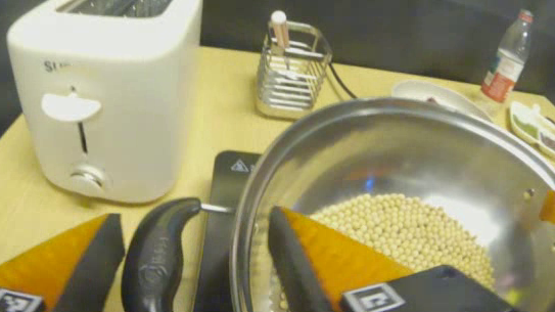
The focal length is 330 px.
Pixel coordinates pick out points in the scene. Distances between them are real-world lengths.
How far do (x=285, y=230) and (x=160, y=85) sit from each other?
0.399 feet

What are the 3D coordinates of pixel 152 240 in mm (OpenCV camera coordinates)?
(-48, 42, 125)

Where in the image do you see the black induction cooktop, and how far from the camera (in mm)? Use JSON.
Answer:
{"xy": [233, 170], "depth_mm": 275}

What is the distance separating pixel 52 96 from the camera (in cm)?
16.7

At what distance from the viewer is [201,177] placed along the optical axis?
325 mm

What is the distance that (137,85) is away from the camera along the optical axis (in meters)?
0.176

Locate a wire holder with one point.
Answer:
(289, 75)

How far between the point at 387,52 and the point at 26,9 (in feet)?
2.355

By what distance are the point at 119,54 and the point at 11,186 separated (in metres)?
0.208

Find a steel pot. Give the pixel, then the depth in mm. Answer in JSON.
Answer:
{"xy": [412, 154], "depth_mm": 283}

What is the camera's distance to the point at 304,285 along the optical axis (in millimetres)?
101

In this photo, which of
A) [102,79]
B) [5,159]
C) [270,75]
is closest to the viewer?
[102,79]

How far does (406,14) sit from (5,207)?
0.719 meters

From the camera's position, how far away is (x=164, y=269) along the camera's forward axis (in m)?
0.117

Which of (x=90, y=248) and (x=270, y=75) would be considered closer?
(x=90, y=248)

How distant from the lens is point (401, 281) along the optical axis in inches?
3.54

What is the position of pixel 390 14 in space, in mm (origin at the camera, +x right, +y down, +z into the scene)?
(240, -289, 565)

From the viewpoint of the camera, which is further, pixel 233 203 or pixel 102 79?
pixel 233 203

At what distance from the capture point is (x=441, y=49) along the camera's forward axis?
641mm

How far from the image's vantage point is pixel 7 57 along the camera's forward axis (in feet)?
1.458

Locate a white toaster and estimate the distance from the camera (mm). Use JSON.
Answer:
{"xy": [106, 99], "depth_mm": 178}
